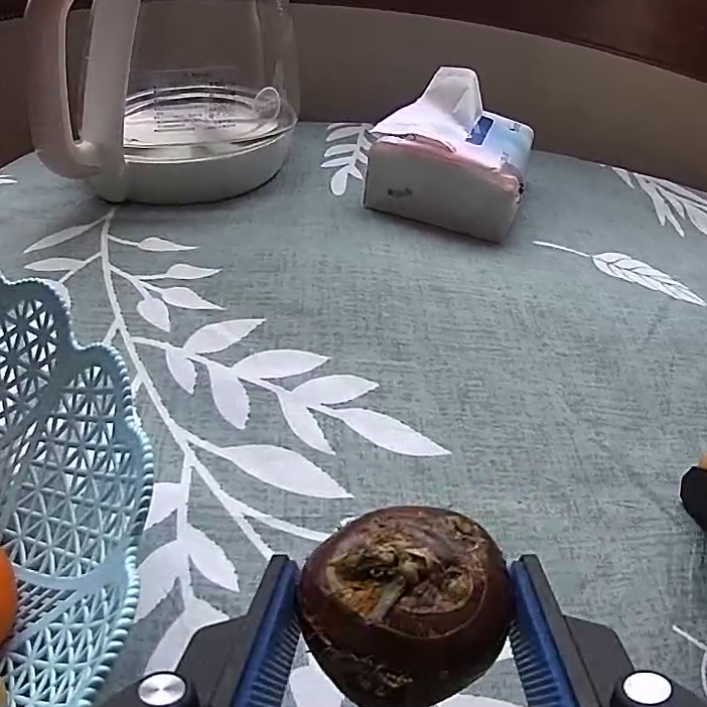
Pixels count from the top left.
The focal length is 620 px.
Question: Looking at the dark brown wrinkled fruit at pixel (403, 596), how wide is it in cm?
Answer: Approximately 4.0 cm.

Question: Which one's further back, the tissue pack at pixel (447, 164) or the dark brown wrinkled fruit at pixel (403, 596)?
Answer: The tissue pack.

